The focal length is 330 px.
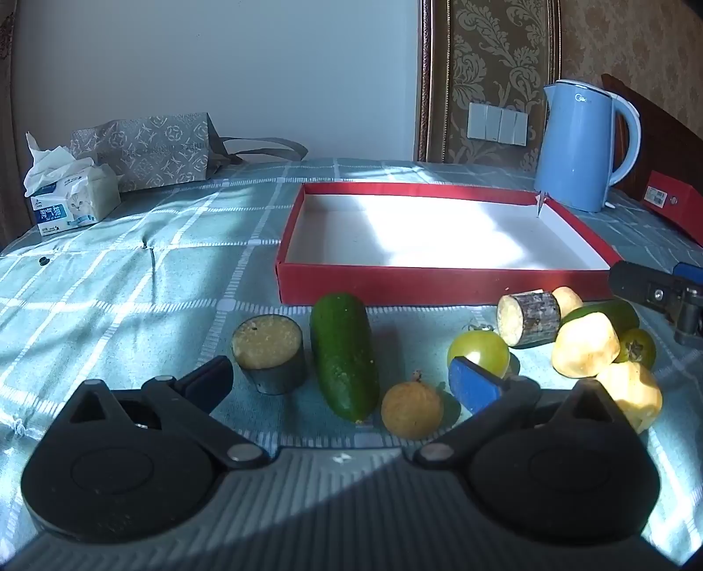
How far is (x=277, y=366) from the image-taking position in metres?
0.146

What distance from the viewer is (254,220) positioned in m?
0.363

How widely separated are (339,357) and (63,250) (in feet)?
1.295

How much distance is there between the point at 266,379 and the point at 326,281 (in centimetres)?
8.4

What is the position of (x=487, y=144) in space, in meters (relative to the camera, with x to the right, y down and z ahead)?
(0.365, -0.335, 0.709)

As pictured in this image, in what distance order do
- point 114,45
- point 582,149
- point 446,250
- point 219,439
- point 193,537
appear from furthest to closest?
point 114,45, point 582,149, point 446,250, point 219,439, point 193,537

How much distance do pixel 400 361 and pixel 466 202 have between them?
0.877ft

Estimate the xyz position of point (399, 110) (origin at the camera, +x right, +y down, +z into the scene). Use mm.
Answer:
(135, -393, 689)

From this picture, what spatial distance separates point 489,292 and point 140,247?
334 mm

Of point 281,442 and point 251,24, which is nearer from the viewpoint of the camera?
point 281,442

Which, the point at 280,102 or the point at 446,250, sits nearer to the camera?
the point at 446,250

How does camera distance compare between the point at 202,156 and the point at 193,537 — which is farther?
the point at 202,156

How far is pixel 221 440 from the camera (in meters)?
0.064

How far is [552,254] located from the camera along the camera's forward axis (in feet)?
0.989

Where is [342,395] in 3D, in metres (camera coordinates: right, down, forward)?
(0.001, 0.052, 0.140)

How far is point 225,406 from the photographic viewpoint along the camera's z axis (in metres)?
0.150

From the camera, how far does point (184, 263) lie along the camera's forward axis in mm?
277

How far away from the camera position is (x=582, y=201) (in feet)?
1.502

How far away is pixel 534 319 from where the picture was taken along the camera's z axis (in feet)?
0.576

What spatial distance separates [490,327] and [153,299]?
25.5cm

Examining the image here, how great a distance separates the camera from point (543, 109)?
0.660 m

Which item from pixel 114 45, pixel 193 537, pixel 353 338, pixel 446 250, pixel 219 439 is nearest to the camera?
pixel 193 537

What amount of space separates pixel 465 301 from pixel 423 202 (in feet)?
0.599
